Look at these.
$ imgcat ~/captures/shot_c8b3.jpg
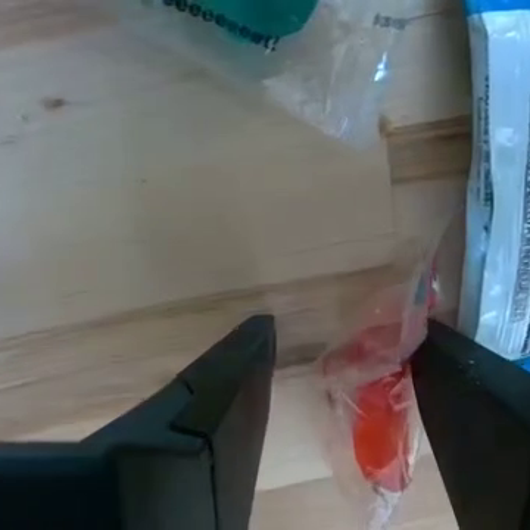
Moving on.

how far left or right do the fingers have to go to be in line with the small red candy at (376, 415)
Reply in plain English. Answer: 0.5 centimetres right to line up with the small red candy at (376, 415).
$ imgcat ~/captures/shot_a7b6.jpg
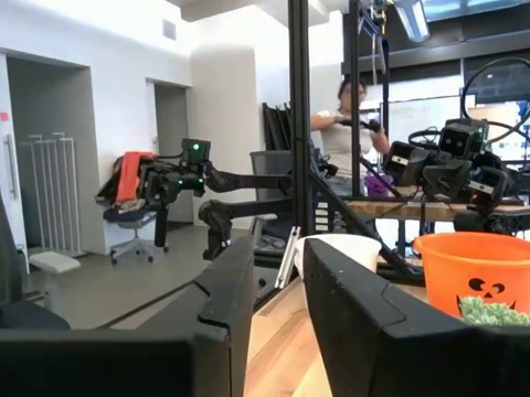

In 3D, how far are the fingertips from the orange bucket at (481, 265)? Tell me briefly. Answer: About 44.1 centimetres.
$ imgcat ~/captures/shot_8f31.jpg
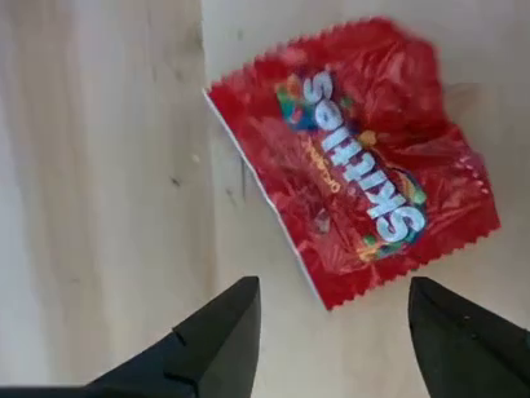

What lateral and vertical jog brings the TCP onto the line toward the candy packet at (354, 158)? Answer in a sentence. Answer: I'd say 0.4 centimetres right and 3.1 centimetres up.
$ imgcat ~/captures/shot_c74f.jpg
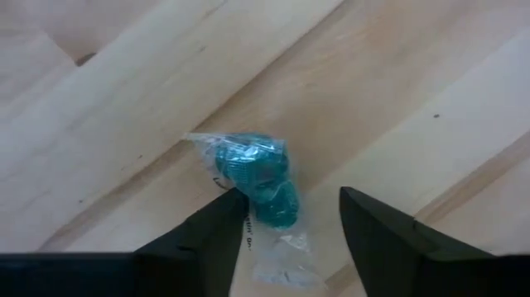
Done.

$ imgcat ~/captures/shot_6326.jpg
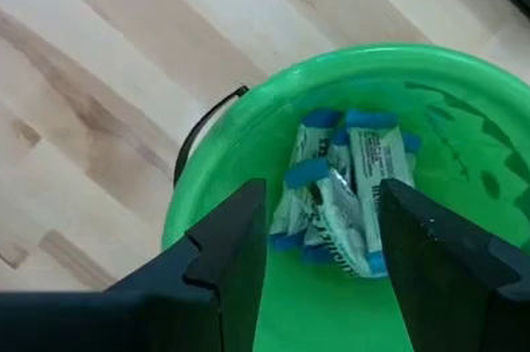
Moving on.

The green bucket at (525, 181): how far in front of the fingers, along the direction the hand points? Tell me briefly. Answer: Around 7.2 centimetres to go.
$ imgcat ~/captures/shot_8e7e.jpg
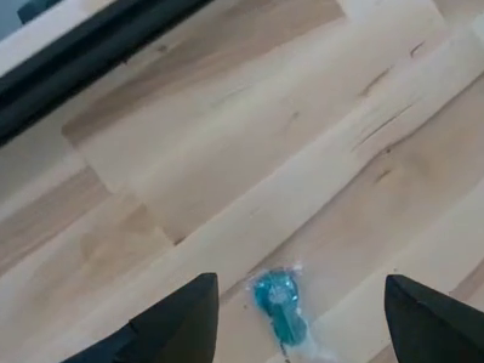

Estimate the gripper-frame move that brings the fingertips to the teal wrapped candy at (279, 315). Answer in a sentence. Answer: The move is 0.4 centimetres left, 7.3 centimetres down and 10.0 centimetres forward.
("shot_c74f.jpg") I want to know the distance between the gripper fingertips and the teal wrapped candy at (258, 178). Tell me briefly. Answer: Around 2.4 centimetres to the teal wrapped candy at (258, 178).
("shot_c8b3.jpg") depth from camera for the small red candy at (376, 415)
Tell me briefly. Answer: Around 10.9 centimetres.
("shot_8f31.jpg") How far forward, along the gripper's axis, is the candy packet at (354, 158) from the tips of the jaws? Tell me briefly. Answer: Around 3.3 centimetres forward.
